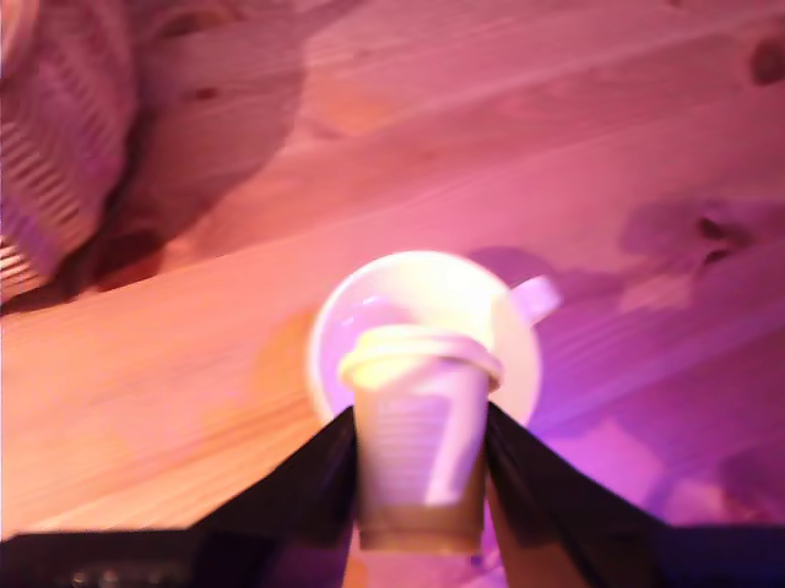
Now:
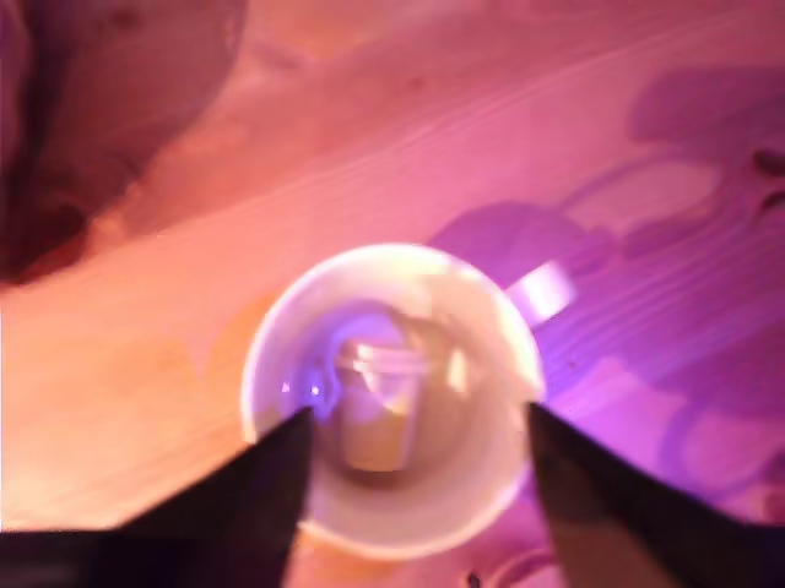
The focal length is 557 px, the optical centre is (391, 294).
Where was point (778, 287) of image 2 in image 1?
[723, 324]
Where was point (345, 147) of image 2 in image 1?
[374, 198]
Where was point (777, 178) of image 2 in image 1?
[717, 239]
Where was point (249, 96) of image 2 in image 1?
[301, 157]
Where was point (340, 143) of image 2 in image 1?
[370, 195]
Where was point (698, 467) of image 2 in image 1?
[664, 468]
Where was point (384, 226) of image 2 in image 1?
hidden
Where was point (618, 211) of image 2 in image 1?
[591, 258]
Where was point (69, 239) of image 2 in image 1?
[148, 256]
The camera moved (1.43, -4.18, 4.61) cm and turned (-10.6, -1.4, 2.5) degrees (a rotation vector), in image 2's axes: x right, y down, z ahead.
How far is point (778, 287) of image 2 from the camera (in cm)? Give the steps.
In image 1: (723, 324)
Lens distortion: small
Corrected for the turn = (723, 324) rotated by (10.6, 1.4, -2.5) degrees = (744, 205)
Disparity in y = 205 − 287 = -82 px
Pixels from centre = 205 − 294 = -89 px
Depth = (focal length × move down − pixels from centre × move ahead) ÷ disparity = (557 × (-4.18) − (-89) × 4.61) ÷ (-82) = (-2328.26 − (-410.29)) ÷ (-82) = -1917.97 ÷ (-82) = 23.4 cm
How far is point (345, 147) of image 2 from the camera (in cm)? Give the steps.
In image 1: (374, 198)
Lens distortion: small
Corrected for the turn = (374, 198) rotated by (10.6, 1.4, -2.5) degrees = (380, 88)
Disparity in y = 88 − 147 = -59 px
Pixels from centre = 88 − 294 = -206 px
Depth = (focal length × move down − pixels from centre × move ahead) ÷ disparity = (557 × (-4.18) − (-206) × 4.61) ÷ (-59) = (-2328.26 − (-949.66)) ÷ (-59) = -1378.6 ÷ (-59) = 23.4 cm
